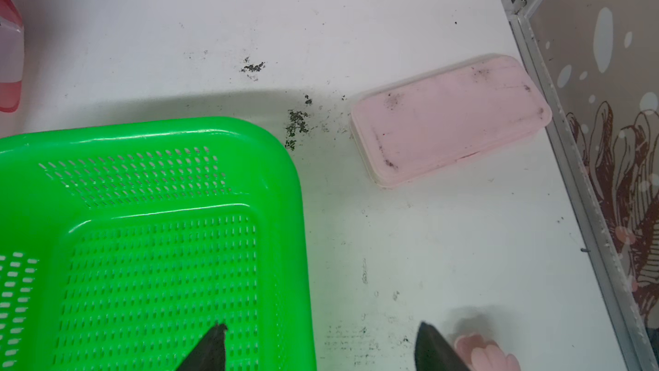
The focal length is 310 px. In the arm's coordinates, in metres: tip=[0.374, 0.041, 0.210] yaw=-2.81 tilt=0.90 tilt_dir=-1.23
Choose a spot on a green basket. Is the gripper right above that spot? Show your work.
Green basket: pixel (77, 247)
Where the gripper would land: (322, 324)
Error right in the image ≈ -0.229 m
Error up in the image ≈ 0.062 m
Image right, in the arm's axes = (cos(yaw), sin(yaw)) = (cos(-2.81), sin(-2.81)) = (-0.946, -0.326)
Image up, in the arm's axes = (-sin(yaw), cos(yaw)) = (0.326, -0.946)
Move = error right * image right + error up * image up = -0.229 * (-0.946, -0.326) + 0.062 * (0.326, -0.946) = (0.237, 0.016) m
Goal = tip + move = (0.374, 0.041) + (0.237, 0.016) = (0.611, 0.057) m
Length of the move = sqrt(0.237^2 + 0.016^2) = 0.238 m
Lined up (within 0.02 m)? 0.238 >= 0.02, so no
